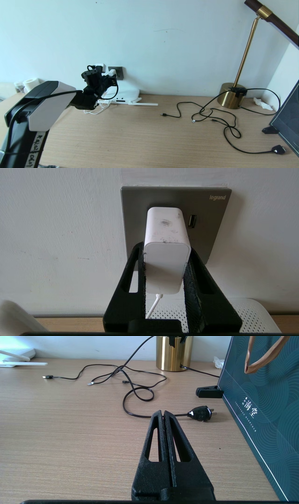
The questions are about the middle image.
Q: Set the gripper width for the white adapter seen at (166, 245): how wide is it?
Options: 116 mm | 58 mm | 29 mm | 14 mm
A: 29 mm
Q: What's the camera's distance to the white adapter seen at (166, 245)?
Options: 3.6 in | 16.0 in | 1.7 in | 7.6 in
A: 3.6 in
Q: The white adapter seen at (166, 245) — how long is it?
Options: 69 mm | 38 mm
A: 69 mm
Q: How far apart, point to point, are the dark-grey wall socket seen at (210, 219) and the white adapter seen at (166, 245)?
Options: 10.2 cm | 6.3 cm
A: 6.3 cm
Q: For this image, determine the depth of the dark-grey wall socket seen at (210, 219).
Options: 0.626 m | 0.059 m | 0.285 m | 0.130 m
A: 0.130 m
